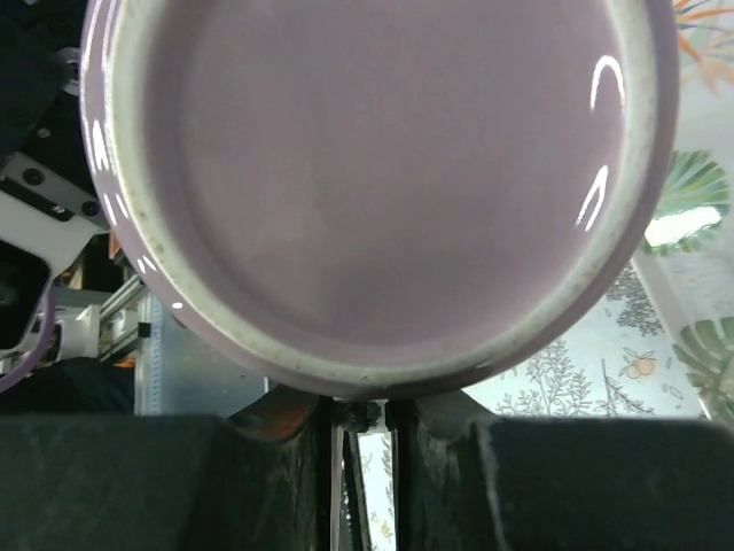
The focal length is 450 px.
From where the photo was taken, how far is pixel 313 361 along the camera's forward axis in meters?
0.084

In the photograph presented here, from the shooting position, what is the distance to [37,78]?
0.487ft

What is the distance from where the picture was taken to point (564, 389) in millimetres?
319

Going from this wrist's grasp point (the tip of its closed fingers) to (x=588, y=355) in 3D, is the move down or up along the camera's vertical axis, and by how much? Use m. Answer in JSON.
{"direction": "down", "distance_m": 0.033}

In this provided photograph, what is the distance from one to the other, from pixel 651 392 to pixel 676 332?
0.134 ft

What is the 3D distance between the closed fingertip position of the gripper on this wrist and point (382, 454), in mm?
311

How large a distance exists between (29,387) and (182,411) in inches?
15.38

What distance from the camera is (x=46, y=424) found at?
0.112 ft

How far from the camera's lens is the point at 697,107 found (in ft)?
0.924

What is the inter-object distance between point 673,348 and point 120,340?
3.164ft

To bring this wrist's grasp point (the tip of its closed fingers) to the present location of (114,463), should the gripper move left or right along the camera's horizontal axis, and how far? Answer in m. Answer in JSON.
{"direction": "left", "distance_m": 0.017}

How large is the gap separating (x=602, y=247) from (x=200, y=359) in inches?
28.01

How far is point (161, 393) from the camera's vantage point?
79.4cm

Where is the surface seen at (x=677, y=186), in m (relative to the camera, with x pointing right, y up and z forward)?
(0.195, 0.060, 0.283)

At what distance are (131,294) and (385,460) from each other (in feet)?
2.420

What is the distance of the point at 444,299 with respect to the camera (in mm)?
92

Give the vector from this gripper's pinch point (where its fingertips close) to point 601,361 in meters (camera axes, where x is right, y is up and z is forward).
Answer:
(0.159, -0.036, 0.156)

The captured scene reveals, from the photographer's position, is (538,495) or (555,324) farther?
(555,324)

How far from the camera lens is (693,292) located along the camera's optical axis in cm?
26.9

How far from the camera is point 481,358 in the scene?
0.293 ft

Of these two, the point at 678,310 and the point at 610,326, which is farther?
the point at 610,326

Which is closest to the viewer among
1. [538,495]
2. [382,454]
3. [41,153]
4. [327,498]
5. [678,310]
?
[538,495]

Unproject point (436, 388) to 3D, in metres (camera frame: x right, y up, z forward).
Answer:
(0.013, -0.021, 0.088)

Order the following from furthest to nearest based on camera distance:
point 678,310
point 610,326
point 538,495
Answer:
point 610,326 > point 678,310 > point 538,495

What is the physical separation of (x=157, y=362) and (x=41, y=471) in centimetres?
88.9

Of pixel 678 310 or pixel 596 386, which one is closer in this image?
pixel 678 310

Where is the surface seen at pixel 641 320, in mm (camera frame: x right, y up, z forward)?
(177, -26, 291)
